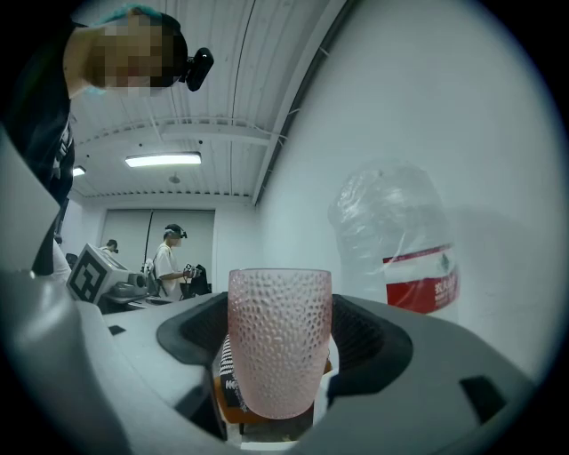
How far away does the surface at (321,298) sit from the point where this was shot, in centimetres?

Its depth is about 7.2 cm.

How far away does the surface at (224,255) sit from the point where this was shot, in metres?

About 2.575 m.

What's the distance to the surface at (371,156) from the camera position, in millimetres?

Estimated at 478 mm.

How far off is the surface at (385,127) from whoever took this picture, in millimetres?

390 mm or so.

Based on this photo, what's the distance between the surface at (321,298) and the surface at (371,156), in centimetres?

Roughly 64.1 cm.

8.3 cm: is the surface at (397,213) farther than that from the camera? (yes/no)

yes

